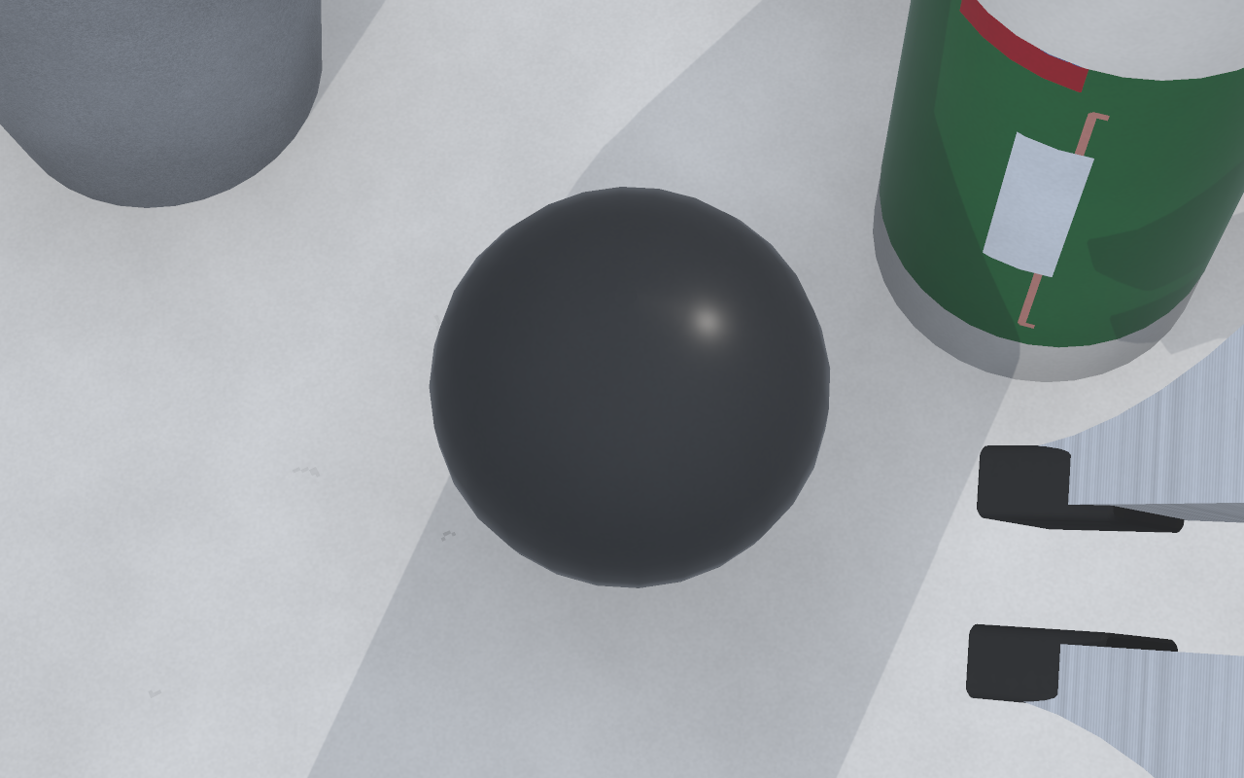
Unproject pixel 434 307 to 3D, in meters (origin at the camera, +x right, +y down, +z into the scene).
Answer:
(-0.035, -0.015, 0.392)

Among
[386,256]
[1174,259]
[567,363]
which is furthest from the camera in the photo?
[386,256]

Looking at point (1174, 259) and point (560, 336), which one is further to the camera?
point (1174, 259)

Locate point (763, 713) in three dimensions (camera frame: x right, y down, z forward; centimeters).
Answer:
(2.4, 5.6, 35.8)

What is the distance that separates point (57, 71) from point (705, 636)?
146 millimetres

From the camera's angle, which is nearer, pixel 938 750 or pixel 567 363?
pixel 567 363

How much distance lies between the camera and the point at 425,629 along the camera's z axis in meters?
0.366

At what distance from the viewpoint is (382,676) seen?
36.2cm

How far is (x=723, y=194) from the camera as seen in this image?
0.401 m

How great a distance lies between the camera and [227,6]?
0.344 metres

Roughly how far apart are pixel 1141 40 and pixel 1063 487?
7.0cm

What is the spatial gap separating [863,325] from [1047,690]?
0.149 m

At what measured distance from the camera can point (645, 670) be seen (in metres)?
0.362

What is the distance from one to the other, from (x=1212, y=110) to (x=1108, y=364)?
8.7cm

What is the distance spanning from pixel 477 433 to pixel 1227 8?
12.8cm

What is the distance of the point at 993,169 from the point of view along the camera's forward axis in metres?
0.326

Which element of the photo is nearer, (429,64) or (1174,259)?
(1174,259)

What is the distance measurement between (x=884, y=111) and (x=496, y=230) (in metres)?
0.080

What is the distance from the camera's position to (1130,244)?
1.099 ft

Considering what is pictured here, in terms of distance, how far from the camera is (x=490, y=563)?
1.215 feet

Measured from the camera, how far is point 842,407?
38.2cm

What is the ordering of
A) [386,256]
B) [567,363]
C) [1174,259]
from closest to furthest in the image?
[567,363]
[1174,259]
[386,256]

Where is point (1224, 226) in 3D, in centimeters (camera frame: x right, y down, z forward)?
(10.3, -2.8, 35.4)
